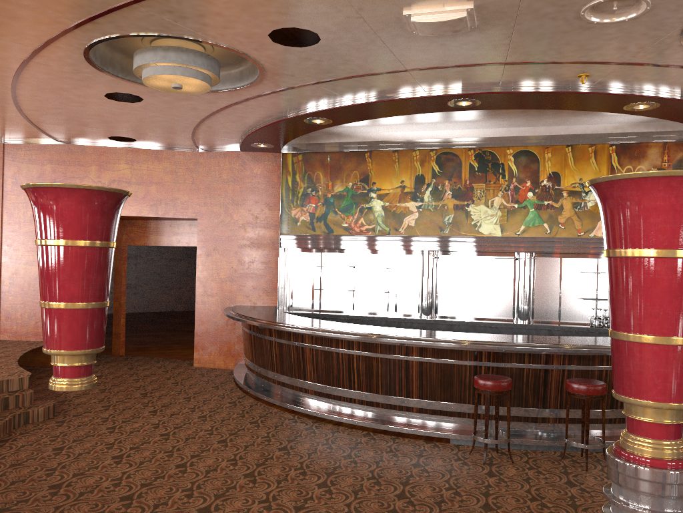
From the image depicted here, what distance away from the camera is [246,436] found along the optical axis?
235 inches

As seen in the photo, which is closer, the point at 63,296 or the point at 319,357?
the point at 63,296

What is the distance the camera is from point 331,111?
22.7 ft

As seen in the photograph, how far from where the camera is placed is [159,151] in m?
9.69

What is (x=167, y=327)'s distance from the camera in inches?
618

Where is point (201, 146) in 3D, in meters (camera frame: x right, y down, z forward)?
(-2.28, -1.92, 9.60)

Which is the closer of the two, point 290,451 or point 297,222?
point 290,451

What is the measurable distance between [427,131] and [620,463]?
781cm

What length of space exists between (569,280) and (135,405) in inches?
244

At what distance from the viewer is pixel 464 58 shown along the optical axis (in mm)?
5224

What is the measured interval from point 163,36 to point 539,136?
565 centimetres

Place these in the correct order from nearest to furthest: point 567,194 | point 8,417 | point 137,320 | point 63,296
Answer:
point 63,296 → point 8,417 → point 567,194 → point 137,320

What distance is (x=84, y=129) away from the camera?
853 centimetres

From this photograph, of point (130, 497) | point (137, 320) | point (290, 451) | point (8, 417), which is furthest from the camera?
point (137, 320)

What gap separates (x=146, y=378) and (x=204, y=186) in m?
3.20

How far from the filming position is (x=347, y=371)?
6535 mm

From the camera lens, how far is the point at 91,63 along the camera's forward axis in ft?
18.4

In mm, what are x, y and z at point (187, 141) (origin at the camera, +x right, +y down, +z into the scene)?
(-2403, -1918, 9203)

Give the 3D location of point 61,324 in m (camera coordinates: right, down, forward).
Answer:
(-1.02, 0.22, 2.15)

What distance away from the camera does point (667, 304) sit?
60.6 inches

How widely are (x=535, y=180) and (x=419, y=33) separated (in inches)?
183

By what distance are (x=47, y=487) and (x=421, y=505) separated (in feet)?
9.36

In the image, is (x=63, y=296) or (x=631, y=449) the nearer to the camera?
(x=631, y=449)
